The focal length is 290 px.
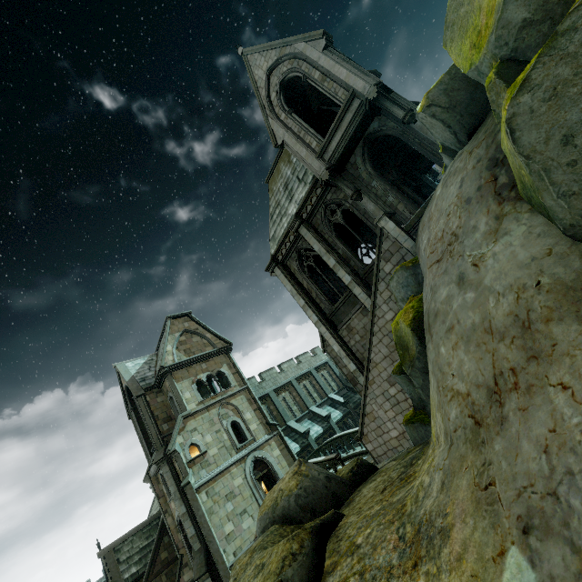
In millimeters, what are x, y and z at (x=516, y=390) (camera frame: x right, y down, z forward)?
(2697, 1188, 3473)

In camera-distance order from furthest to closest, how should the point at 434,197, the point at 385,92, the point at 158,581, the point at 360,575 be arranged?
the point at 158,581 → the point at 385,92 → the point at 434,197 → the point at 360,575

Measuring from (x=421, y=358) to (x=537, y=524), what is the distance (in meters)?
4.25

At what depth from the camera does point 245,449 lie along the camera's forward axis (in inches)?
859

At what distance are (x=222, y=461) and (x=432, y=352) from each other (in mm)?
20160

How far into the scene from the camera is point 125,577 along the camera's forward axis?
2208cm

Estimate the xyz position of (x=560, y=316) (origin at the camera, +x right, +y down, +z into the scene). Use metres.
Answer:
(3.07, 0.29, 3.32)

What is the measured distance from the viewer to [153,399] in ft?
77.6

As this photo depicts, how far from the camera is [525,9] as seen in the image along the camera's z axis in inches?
178

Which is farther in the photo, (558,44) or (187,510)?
(187,510)

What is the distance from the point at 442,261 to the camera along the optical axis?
6273 millimetres

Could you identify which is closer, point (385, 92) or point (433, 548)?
point (433, 548)

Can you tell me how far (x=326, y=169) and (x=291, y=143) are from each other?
2.95 m

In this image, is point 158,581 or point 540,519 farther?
point 158,581

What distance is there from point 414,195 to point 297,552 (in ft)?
52.2

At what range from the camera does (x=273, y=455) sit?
73.4 ft

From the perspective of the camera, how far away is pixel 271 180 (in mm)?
21859

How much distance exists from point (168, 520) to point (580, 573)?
27.1 m

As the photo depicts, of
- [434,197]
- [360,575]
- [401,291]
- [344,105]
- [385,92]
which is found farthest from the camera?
[344,105]

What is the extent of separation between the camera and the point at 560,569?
2201 mm

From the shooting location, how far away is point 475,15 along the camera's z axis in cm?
577

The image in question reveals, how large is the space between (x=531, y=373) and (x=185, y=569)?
27180mm

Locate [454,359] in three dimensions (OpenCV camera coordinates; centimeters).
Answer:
(268, 113, 478)
